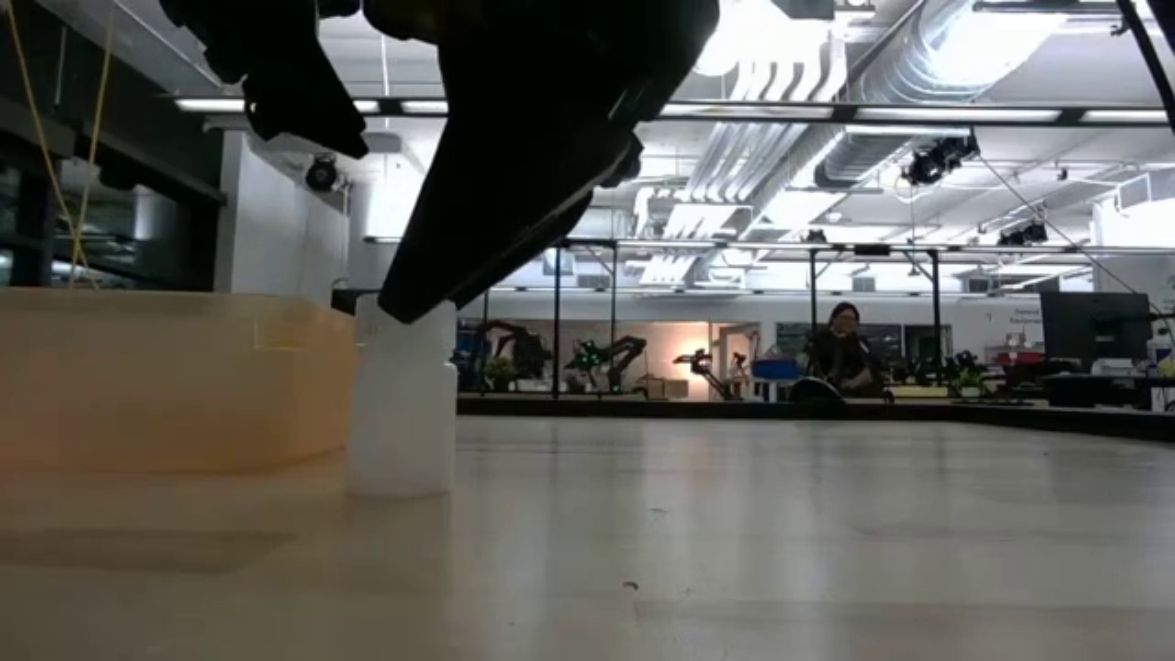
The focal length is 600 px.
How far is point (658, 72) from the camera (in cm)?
13.1
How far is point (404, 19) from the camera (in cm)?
22.1
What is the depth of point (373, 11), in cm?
21.8
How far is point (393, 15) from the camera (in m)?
0.22
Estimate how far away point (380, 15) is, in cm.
22.3
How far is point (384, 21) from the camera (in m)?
0.22
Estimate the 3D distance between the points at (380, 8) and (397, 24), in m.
0.009
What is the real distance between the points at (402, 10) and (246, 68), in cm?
18.8
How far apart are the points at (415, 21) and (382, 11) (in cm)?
1.2
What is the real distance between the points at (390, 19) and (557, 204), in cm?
11.7
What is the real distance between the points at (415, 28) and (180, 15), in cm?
23.6
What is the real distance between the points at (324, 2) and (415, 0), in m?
0.26
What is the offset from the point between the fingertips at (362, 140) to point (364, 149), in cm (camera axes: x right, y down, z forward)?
-0.6, 0.0, 1.9
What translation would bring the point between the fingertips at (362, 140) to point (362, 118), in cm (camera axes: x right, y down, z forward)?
0.8, -0.7, -2.2
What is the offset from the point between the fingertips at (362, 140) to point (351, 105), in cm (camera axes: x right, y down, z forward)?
0.3, -1.3, -2.5
